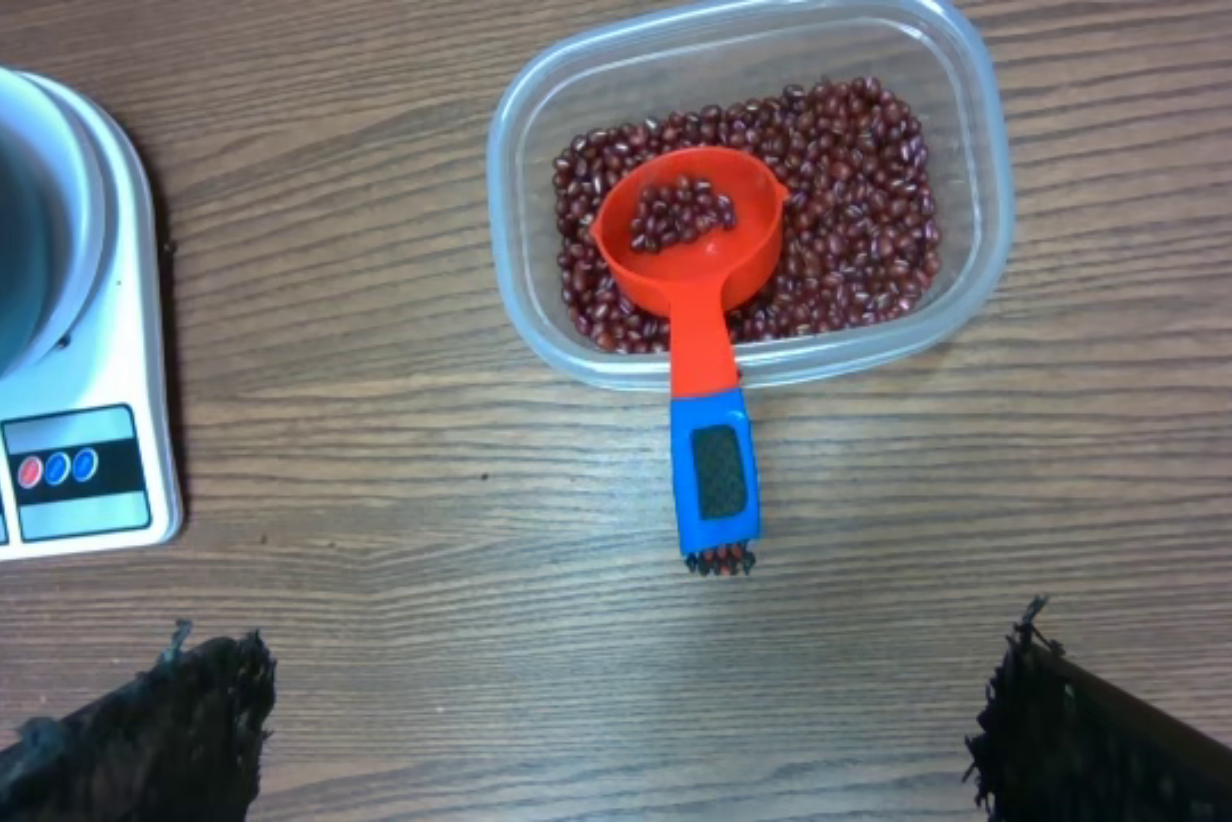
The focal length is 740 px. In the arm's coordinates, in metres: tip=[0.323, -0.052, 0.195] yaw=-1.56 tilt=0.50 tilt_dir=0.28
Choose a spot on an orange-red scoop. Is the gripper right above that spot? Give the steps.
Orange-red scoop: pixel (690, 229)
Spot straight below the gripper: (694, 559)
Offset right in the image: about -0.008 m
Offset up in the image: about 0.110 m
Image right, in the arm's axes = (cos(yaw), sin(yaw)) = (cos(-1.56), sin(-1.56)) = (0.011, -1.000)
Image up, in the arm's axes = (-sin(yaw), cos(yaw)) = (1.000, 0.011)
Move = offset right * image right + offset up * image up = -0.008 * (0.011, -1.000) + 0.110 * (1.000, 0.011) = (0.110, 0.009) m
Target = tip + move = (0.323, -0.052) + (0.110, 0.009) = (0.433, -0.043) m
Distance to move = sqrt(0.110^2 + 0.009^2) = 0.110 m
Lined up (within 0.02 m)? 0.110 >= 0.02, so no
